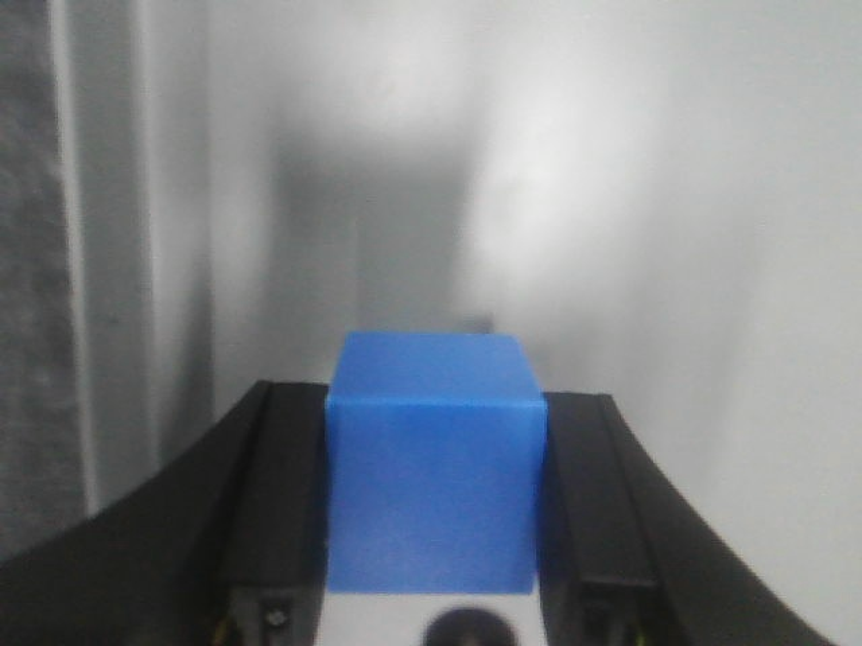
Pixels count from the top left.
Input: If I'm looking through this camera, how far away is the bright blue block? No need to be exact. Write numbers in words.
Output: ten centimetres
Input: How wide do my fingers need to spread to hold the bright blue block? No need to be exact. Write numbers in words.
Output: three centimetres
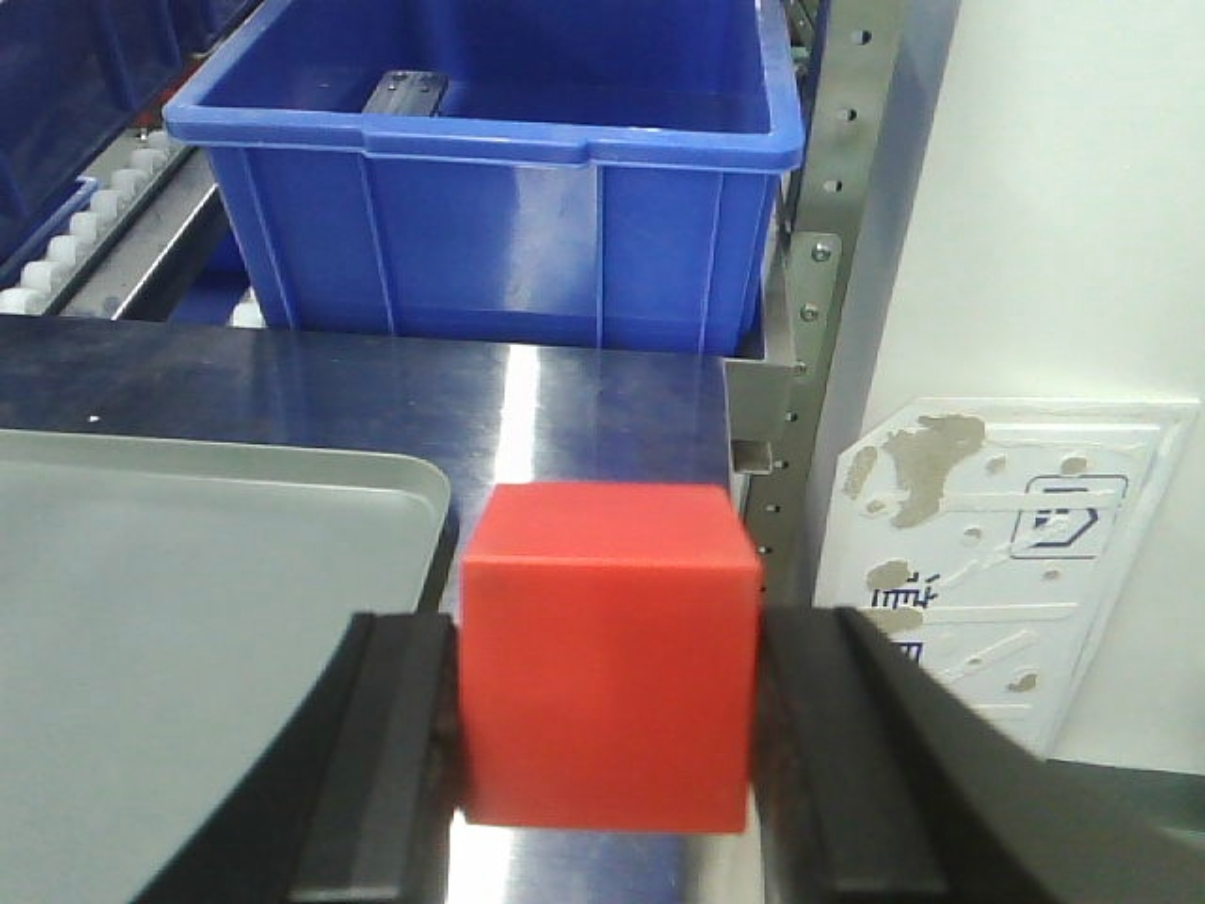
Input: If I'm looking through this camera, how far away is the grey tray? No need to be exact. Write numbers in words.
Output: forty centimetres
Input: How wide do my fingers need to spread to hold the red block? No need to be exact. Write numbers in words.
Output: three centimetres
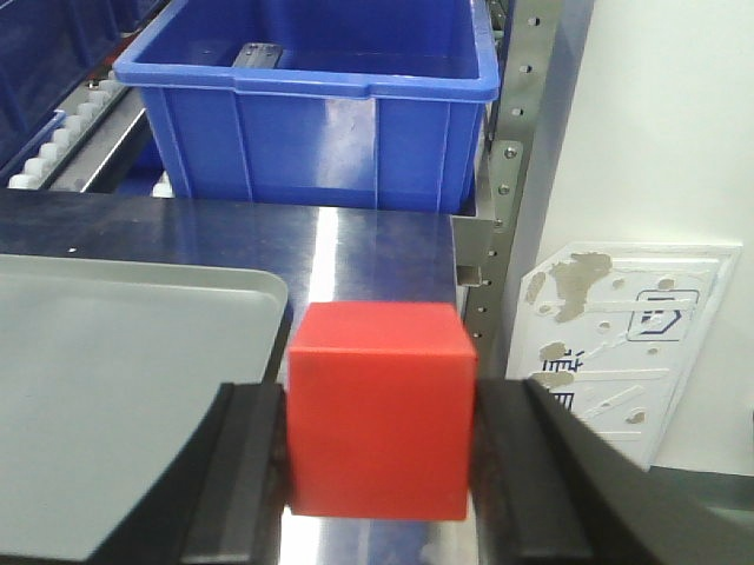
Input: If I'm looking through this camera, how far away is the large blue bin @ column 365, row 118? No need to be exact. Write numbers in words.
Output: fifty-four centimetres
